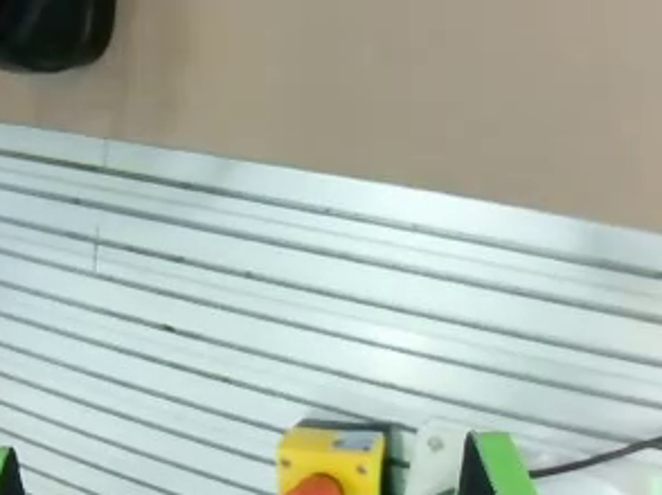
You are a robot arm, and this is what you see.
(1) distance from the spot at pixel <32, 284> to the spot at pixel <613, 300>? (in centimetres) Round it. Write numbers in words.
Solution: forty-eight centimetres
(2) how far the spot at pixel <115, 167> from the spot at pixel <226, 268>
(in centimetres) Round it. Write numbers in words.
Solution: twelve centimetres
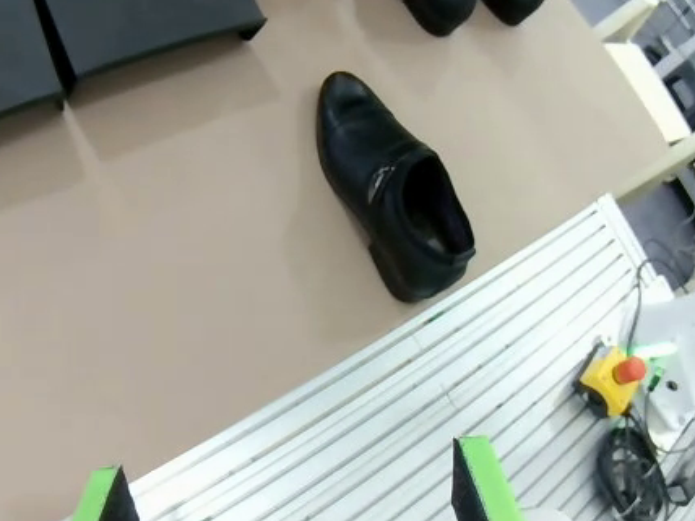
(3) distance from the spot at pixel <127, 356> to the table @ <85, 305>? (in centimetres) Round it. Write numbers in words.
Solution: six centimetres
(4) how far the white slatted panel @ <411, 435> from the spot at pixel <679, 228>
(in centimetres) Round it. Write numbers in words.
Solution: two hundred fourteen centimetres
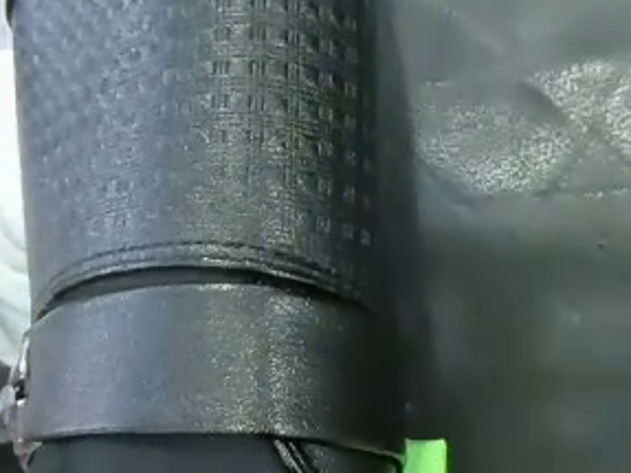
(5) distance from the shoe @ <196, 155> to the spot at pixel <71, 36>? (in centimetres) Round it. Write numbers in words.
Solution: three centimetres
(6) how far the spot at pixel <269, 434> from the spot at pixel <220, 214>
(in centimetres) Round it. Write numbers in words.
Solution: three centimetres
